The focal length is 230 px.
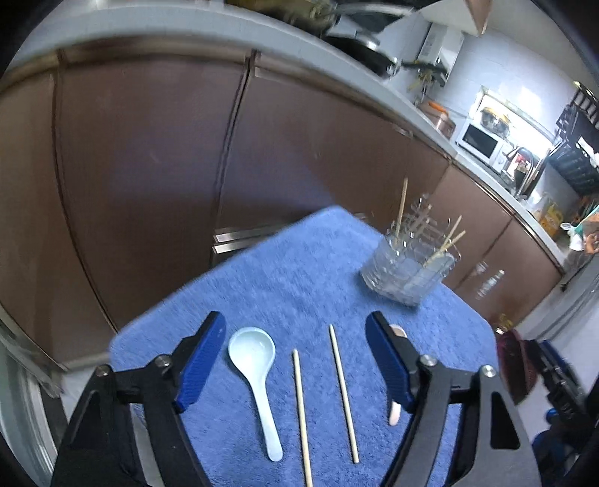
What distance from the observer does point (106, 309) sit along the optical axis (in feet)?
1.143

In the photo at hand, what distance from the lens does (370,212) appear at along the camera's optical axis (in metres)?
0.762

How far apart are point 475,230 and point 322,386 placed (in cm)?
117.1

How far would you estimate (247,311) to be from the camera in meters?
0.284

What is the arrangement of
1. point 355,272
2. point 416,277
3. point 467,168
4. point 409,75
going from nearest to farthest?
point 416,277 → point 355,272 → point 467,168 → point 409,75

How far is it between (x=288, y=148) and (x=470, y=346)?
560 millimetres

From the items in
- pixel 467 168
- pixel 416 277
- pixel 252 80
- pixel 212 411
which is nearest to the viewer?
pixel 212 411

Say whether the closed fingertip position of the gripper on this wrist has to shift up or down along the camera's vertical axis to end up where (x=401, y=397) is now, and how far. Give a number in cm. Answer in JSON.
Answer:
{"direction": "down", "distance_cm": 1.8}

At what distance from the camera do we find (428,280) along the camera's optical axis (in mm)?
350

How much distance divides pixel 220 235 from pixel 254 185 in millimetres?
118

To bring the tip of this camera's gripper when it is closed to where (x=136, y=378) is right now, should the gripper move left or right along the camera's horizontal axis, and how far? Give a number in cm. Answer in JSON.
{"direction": "left", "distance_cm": 5.8}

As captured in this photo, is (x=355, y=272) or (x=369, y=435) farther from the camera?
(x=355, y=272)

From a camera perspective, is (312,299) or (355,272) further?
(355,272)

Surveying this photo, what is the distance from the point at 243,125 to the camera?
0.976ft

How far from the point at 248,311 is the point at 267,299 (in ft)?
0.114

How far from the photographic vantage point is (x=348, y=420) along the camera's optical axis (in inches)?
8.24

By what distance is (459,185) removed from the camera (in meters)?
0.955

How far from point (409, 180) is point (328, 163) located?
490 millimetres

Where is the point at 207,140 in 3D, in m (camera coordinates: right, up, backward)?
(-0.127, 0.158, -0.282)

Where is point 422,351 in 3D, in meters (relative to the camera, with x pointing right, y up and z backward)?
(0.214, -0.170, -0.322)

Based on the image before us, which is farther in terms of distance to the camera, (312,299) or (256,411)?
(312,299)

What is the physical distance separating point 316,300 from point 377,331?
244 mm

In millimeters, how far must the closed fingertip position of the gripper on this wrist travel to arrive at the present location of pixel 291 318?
177

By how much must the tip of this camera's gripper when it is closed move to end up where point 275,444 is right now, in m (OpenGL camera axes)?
(-0.020, -0.153, -0.034)

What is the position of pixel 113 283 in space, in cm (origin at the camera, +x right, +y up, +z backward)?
(-34.3, -5.9, -32.7)

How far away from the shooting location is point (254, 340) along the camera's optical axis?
0.236 m

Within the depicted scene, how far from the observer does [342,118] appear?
392 mm
